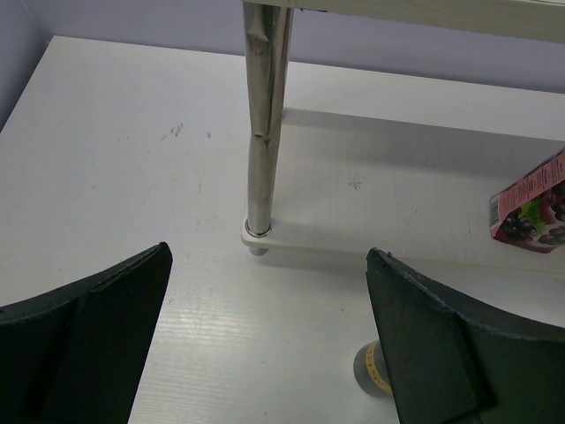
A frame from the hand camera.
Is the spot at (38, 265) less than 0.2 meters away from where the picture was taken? No.
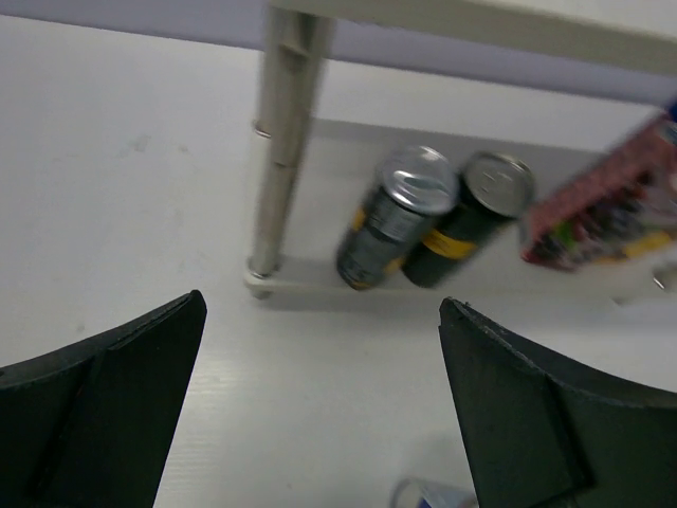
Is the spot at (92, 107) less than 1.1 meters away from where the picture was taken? Yes.
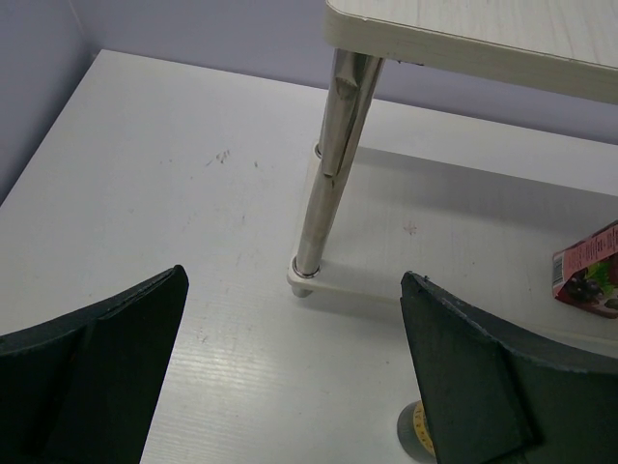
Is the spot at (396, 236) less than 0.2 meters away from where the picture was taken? No.
